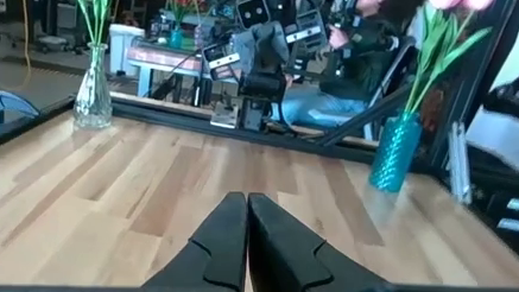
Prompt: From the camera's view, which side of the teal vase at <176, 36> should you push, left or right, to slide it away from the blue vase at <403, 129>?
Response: Right

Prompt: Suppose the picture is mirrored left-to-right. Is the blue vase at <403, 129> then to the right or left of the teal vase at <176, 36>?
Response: Left

